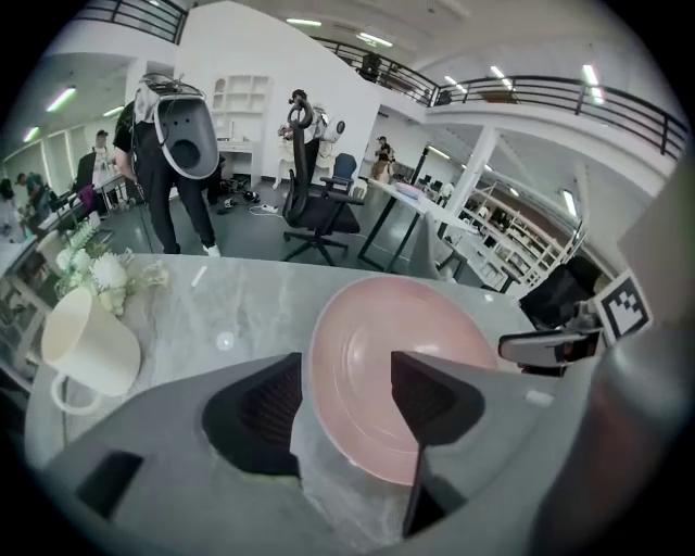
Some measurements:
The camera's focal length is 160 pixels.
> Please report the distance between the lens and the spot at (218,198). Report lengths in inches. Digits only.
72.1
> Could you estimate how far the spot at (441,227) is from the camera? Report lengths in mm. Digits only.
1184
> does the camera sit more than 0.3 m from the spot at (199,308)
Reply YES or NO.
NO
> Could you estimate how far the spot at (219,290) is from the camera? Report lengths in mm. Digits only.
198
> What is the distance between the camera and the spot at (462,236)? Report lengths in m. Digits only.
3.171
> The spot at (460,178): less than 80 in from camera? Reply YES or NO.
NO
